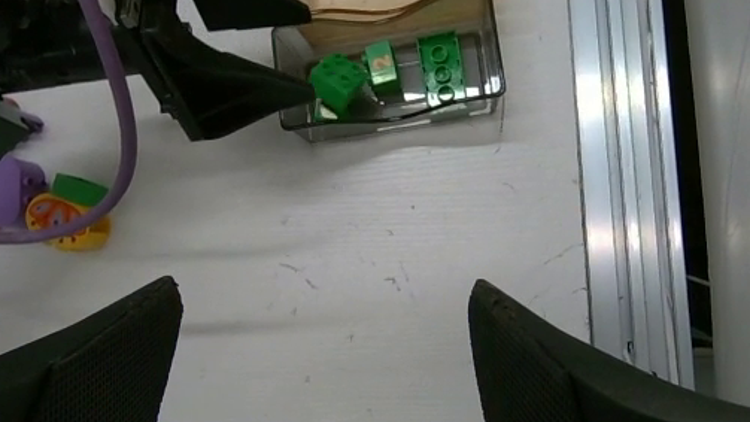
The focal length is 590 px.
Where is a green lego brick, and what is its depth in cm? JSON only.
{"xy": [442, 60], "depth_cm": 45.9}
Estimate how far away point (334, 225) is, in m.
0.48
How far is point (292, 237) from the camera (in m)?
0.48
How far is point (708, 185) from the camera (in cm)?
44.2
